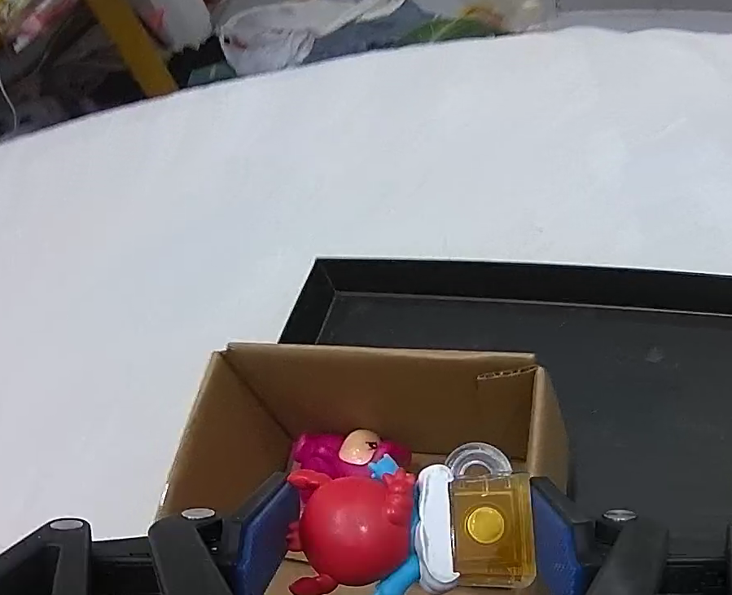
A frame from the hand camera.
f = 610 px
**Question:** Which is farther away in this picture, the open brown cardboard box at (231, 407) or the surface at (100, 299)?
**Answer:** Of the two, the open brown cardboard box at (231, 407) and the surface at (100, 299), the farther is the surface at (100, 299).

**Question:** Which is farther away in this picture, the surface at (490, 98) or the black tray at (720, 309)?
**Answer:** Of the two, the surface at (490, 98) and the black tray at (720, 309), the farther is the surface at (490, 98).

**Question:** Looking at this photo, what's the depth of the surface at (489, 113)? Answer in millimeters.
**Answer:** Seen from the camera, the surface at (489, 113) lies at a depth of 484 millimeters.

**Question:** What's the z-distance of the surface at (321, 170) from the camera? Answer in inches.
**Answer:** The surface at (321, 170) has a depth from the camera of 19.9 inches.

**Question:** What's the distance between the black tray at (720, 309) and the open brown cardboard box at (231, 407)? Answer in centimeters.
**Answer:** From the black tray at (720, 309) to the open brown cardboard box at (231, 407) it is 27.5 centimeters.

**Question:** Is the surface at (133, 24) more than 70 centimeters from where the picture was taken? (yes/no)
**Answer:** Yes

